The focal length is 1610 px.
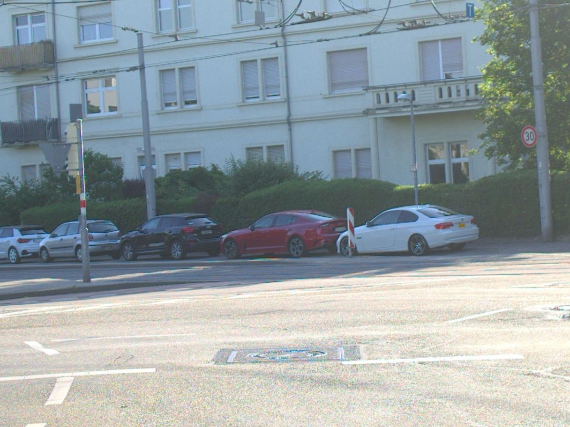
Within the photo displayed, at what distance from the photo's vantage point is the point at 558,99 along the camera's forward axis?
47.9 metres

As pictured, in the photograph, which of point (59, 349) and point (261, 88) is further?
point (261, 88)

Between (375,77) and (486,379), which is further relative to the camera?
(375,77)

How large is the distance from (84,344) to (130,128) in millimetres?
60849

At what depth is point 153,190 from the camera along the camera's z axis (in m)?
70.2

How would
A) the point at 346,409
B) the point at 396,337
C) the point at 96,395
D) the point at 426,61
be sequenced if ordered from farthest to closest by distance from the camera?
the point at 426,61, the point at 396,337, the point at 96,395, the point at 346,409

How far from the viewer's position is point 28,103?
7929cm

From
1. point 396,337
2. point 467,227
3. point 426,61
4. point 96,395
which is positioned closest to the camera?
point 96,395

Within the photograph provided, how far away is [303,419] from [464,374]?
245 centimetres

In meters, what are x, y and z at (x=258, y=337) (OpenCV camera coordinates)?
(-0.26, 1.24, 16.06)

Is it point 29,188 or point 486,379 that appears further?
point 29,188

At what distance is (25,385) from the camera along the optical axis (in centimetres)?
1276

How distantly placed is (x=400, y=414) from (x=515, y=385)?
58.1 inches

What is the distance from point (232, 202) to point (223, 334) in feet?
131

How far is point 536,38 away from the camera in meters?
50.8

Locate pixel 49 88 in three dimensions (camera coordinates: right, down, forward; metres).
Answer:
(-11.58, -6.12, 78.88)

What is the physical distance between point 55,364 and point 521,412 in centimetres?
529

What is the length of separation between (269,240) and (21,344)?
33955 mm

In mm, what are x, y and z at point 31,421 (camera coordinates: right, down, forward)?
(-1722, 1407, 10892)

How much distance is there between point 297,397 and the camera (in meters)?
11.5

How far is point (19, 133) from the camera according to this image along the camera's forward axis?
78.6 meters

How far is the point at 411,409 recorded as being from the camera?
10.8 m

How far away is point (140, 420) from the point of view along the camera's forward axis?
10583 millimetres
